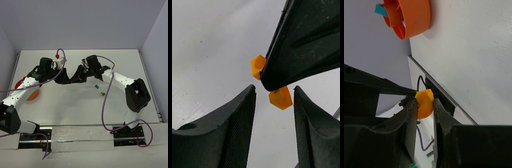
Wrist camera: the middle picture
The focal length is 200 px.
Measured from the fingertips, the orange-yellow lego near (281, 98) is 0.01 m away.
